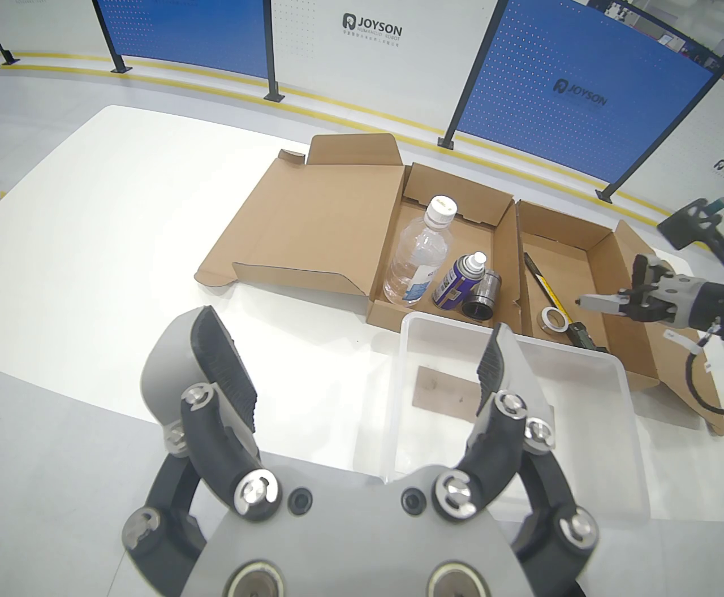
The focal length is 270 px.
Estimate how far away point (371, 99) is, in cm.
210.6
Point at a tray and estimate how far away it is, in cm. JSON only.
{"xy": [628, 407], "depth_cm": 30.7}
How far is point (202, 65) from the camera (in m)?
2.110
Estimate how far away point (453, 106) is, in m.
2.001
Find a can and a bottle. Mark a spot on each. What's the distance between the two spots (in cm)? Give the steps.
Can: pixel (458, 282), depth ≈ 38.0 cm
Bottle: pixel (418, 255), depth ≈ 32.9 cm
Gap in the image plane ≈ 7.4 cm
Depth gap = 38.0 − 32.9 = 5.1 cm
Total distance = √(gap in the image plane² + depth gap²) = √(7.4² + 5.1²) = 9.0 cm
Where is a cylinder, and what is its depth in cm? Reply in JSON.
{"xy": [482, 293], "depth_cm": 41.3}
